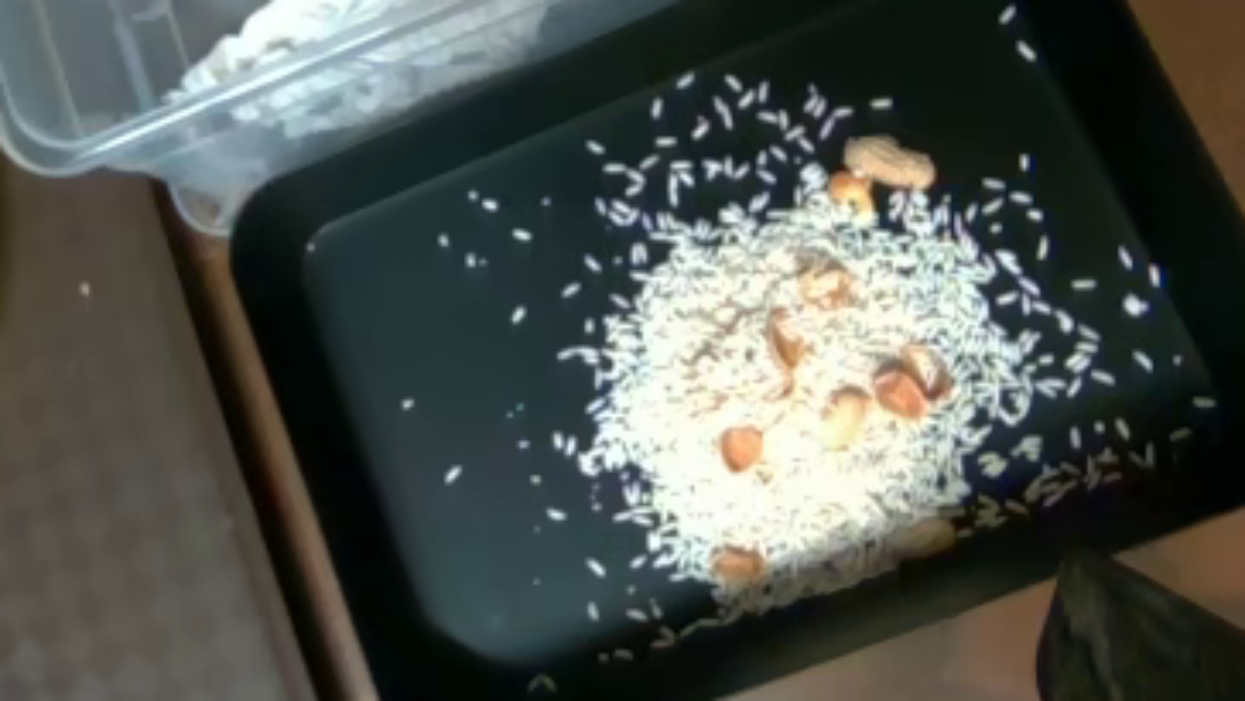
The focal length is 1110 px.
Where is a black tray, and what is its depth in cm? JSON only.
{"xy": [904, 8], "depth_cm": 35.9}
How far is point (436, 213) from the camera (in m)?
0.373
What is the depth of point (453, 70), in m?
0.341
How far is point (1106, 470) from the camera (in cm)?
32.7
